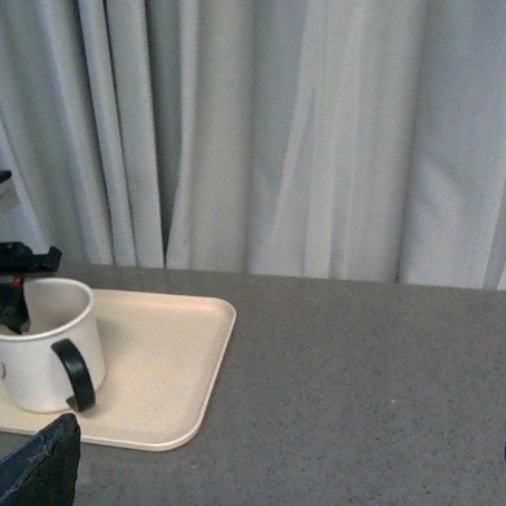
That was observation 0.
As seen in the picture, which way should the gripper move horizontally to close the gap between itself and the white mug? Left.
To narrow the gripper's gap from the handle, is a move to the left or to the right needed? Left.
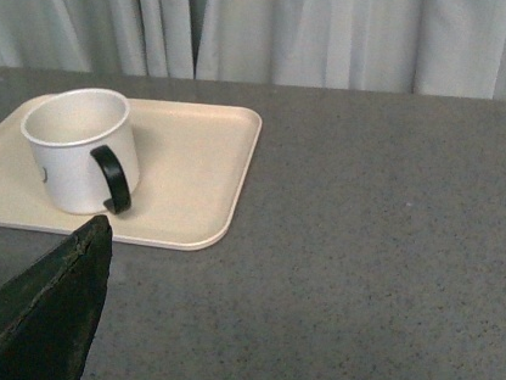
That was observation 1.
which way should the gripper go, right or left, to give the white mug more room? Right.
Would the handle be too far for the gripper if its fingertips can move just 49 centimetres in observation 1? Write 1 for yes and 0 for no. 0
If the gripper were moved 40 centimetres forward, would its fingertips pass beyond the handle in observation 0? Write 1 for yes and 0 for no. 1
